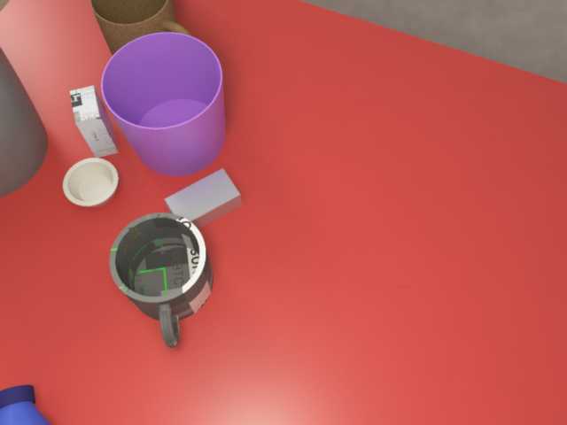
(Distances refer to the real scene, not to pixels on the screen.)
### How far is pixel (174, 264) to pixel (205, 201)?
7 centimeters

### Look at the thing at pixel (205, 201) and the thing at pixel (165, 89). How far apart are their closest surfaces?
2 centimeters

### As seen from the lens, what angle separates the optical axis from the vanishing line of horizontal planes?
65 deg

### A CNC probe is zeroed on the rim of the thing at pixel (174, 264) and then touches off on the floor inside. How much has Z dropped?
6 centimeters

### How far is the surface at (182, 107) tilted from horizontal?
0 deg

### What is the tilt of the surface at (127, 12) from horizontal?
89 deg

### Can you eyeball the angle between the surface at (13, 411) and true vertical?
58 deg

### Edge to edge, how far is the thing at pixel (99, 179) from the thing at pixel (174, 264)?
6 centimeters

